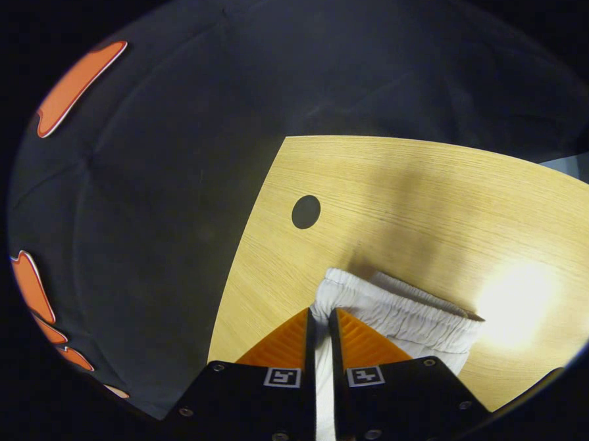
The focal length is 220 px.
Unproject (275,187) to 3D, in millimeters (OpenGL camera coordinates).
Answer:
(-36, 69, -385)

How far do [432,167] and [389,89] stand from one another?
0.31 meters

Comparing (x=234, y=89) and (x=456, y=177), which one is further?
(x=234, y=89)

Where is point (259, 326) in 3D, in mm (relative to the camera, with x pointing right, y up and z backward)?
(-64, -206, -317)

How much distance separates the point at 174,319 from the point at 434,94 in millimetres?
825

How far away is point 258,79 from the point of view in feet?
0.97

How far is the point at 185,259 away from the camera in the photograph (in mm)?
326

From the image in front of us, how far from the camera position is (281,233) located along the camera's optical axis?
0.34 meters

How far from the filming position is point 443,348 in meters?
0.12

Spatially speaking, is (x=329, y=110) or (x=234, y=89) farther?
(x=329, y=110)

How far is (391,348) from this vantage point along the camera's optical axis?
7.9 centimetres

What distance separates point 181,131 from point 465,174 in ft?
1.23

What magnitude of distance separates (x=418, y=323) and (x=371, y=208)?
161 mm

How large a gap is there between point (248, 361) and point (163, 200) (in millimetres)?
280

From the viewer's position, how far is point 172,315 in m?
0.32

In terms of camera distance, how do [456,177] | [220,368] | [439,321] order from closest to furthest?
[220,368], [439,321], [456,177]

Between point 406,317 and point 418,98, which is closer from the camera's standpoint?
point 406,317

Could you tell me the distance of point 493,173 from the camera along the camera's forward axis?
148 mm

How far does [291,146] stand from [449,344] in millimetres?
428

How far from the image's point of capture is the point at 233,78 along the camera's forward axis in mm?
265

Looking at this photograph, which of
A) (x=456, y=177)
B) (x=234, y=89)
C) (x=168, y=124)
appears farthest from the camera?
(x=234, y=89)

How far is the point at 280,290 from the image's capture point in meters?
0.31

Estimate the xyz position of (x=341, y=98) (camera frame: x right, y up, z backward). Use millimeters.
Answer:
(93, 295, -369)
